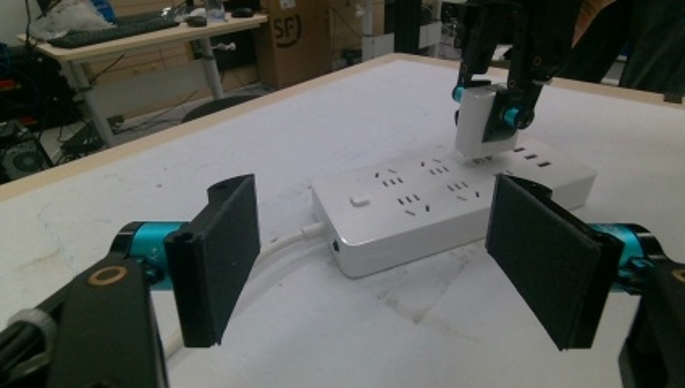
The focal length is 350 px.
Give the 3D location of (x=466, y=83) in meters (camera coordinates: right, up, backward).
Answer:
(0.101, 0.091, -0.287)

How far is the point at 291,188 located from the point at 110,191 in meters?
0.18

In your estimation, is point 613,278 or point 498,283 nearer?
point 613,278

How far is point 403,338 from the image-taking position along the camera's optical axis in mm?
197

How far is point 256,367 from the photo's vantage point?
186mm

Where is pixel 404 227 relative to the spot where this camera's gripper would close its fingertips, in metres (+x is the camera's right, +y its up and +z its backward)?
(0.031, -0.014, -0.117)

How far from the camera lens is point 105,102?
158.8cm

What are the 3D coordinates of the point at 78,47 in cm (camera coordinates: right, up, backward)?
(-86.4, 47.8, -113.5)

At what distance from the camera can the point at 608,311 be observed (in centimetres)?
20.5

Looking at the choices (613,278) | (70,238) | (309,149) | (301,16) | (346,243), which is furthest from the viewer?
(301,16)

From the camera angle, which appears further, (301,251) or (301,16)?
(301,16)

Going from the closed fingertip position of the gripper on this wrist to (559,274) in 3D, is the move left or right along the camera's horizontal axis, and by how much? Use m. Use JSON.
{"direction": "right", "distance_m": 0.039}

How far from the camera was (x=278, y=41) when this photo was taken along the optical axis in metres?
2.50

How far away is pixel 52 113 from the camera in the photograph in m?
2.23

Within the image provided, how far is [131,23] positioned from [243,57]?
1.26 meters

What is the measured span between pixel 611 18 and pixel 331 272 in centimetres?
147.1

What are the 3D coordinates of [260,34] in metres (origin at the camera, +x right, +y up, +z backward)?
(-0.592, 1.152, -2.528)

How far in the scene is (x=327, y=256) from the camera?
253mm

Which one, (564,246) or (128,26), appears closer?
(564,246)

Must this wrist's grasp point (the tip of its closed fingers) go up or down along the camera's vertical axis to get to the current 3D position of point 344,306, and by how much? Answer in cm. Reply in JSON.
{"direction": "down", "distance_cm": 6.2}

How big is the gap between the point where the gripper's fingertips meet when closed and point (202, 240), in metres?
0.06

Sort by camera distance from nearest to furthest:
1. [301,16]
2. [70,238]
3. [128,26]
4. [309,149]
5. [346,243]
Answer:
[346,243]
[70,238]
[309,149]
[128,26]
[301,16]

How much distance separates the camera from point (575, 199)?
0.902ft

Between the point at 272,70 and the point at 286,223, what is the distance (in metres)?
2.58

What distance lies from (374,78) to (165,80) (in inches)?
59.79

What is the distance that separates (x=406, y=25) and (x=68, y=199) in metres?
1.43

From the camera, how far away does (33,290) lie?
239 millimetres
